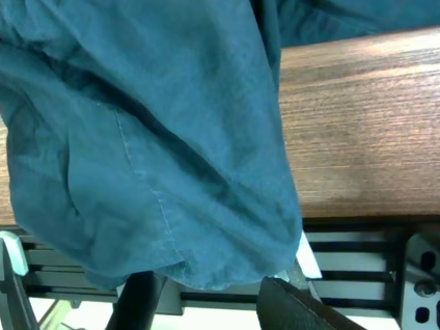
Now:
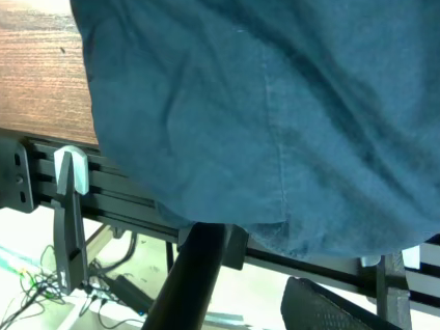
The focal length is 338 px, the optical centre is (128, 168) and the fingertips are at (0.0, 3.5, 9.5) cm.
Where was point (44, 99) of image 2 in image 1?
out of view
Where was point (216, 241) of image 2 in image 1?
[147, 291]
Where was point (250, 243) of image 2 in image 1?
[180, 287]
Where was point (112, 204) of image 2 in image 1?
[54, 279]
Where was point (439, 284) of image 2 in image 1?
[347, 287]
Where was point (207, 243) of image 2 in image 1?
[139, 295]
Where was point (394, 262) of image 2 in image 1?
[296, 276]
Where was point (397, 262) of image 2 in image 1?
[298, 276]
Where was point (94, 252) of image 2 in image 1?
out of view
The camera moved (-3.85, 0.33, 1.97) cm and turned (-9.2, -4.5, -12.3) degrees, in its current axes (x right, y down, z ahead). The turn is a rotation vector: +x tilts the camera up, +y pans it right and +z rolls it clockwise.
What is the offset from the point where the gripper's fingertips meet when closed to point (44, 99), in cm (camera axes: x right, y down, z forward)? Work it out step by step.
Same point in image 1: out of view, so can't triangulate
Depth ≈ 27.3 cm
Right of the camera = (x − centre x) × depth ÷ focal length = (44 − 128) × 27.3 ÷ 338 = -6.8 cm
Down from the camera = (y − centre y) × depth ÷ focal length = (99 − 168) × 27.3 ÷ 338 = -5.6 cm
Offset = (right, down, depth) − fingertips = (-6.8, -5.6, 27.3) − (0.0, 3.5, 9.5) = (-6.8, -9.1, 17.8) cm
Between the fingers? no
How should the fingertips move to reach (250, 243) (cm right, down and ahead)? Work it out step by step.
Same point in image 1: (180, 287)
Lens distortion: small
With the camera's turn undone = (180, 287) rotated by (9.2, 4.5, 12.3) degrees = (184, 241)
Shift in x = 184 − 250 = -66 px
Pixels from centre = 184 − 128 = 56 px
Depth = (focal length × move right − pixels from centre × move ahead) ÷ shift = (338 × (-3.85) − 56 × 1.97) ÷ (-66) = (-1301.3 − 110.32) ÷ (-66) = -1411.62 ÷ (-66) = 21.4 cm
Right of the camera = (x − centre x) × depth ÷ focal length = (250 − 128) × 21.4 ÷ 338 = 7.7 cm
Down from the camera = (y − centre y) × depth ÷ focal length = (243 − 168) × 21.4 ÷ 338 = 4.7 cm
Offset = (right, down, depth) − fingertips = (7.7, 4.7, 21.4) − (0.0, 3.5, 9.5) = (7.7, 1.2, 11.9) cm
Between the fingers? no
